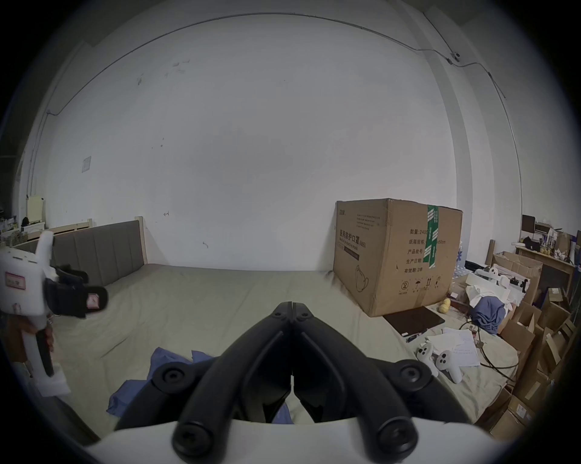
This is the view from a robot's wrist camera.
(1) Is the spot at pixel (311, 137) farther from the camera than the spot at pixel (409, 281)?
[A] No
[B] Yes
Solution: B
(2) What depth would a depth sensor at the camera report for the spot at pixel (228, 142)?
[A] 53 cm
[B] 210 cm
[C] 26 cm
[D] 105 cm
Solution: D
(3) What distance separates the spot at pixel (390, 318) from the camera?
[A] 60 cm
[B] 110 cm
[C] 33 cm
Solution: A
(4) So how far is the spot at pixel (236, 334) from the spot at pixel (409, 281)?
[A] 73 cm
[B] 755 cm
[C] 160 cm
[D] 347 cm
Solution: A
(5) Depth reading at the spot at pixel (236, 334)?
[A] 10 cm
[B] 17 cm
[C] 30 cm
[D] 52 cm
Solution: D
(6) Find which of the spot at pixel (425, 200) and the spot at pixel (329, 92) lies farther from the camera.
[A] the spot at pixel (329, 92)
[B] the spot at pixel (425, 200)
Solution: B
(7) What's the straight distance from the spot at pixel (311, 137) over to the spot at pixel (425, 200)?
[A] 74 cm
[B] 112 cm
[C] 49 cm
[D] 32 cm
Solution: B
